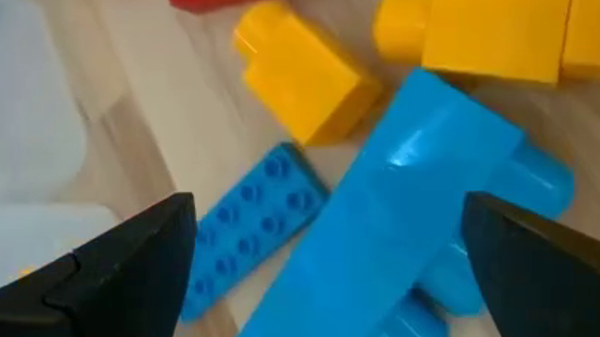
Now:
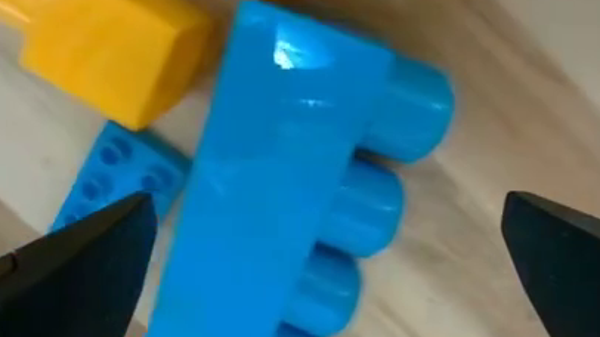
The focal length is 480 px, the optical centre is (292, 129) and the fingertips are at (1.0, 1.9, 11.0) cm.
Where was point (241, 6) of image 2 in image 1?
[409, 76]
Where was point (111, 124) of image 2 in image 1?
[280, 146]
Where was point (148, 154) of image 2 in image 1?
[299, 177]
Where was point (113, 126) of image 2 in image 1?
[281, 148]
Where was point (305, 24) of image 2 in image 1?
[457, 95]
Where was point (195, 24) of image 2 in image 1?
[371, 83]
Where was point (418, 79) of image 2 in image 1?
[539, 161]
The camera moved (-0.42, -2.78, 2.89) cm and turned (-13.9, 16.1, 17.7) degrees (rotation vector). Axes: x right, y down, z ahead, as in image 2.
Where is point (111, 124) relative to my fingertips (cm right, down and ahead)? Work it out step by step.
Same point in image 1: (280, 146)
Lens distortion: small
Corrected for the turn = (280, 146) rotated by (13.9, -16.1, -17.7) degrees = (128, 52)
Parallax in y = 52 - 124 = -72 px
Pixels from centre = 52 - 129 = -77 px
Depth = (focal length × move down - pixels from centre × move ahead) / parallax = (480 × (-2.78) - (-77) × 2.89) / (-72) = (-1334.4 - (-222.53)) / (-72) = -1111.87 / (-72) = 15.4 cm
Right of the camera = (x - centre x) × depth / focal length = (111 - 292) × 15.4 / 480 = -5.8 cm
Down from the camera = (y - centre y) × depth / focal length = (124 - 129) × 15.4 / 480 = -0.2 cm
From the fingertips = (right, down, depth) - fingertips = (-5.8, -0.2, 15.4) - (1.0, 1.9, 11.0) = (-6.8, -2.1, 4.4) cm
Between the fingers? no
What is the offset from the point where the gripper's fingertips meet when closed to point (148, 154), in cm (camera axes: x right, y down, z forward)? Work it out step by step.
Same point in image 1: (299, 177)
Lens distortion: small
Corrected for the turn = (299, 177) rotated by (13.9, -16.1, -17.7) degrees = (159, 78)
Parallax in y = 78 - 154 = -76 px
Pixels from centre = 78 - 129 = -51 px
Depth = (focal length × move down - pixels from centre × move ahead) / parallax = (480 × (-2.78) - (-51) × 2.89) / (-76) = (-1334.4 - (-147.39)) / (-76) = -1187.01 / (-76) = 15.6 cm
Right of the camera = (x - centre x) × depth / focal length = (148 - 292) × 15.6 / 480 = -4.7 cm
Down from the camera = (y - centre y) × depth / focal length = (154 - 129) × 15.6 / 480 = 0.8 cm
From the fingertips = (right, down, depth) - fingertips = (-4.7, 0.8, 15.6) - (1.0, 1.9, 11.0) = (-5.7, -1.1, 4.6) cm
Between the fingers? no
